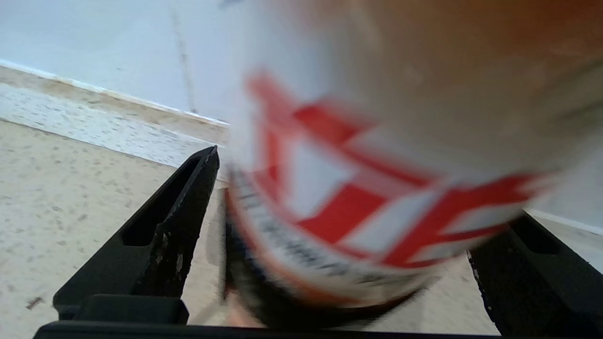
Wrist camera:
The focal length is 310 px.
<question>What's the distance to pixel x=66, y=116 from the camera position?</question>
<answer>18.9 centimetres</answer>
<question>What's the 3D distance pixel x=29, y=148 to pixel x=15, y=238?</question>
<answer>6.2 centimetres</answer>
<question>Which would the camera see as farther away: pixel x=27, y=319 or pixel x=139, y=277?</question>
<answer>pixel x=27, y=319</answer>
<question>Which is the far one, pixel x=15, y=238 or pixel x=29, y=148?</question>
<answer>pixel x=29, y=148</answer>
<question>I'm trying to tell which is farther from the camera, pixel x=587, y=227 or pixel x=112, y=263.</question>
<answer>pixel x=587, y=227</answer>
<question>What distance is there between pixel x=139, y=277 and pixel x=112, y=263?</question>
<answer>0.8 centimetres</answer>
